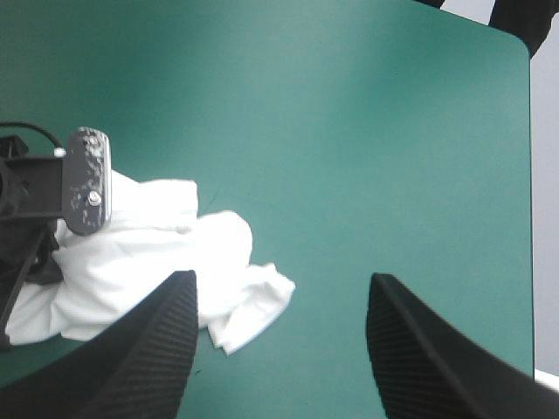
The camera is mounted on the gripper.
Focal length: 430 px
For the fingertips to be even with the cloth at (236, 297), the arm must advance 24 cm.
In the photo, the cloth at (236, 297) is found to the left of the gripper.
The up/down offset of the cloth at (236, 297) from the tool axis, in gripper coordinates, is 16 cm down.
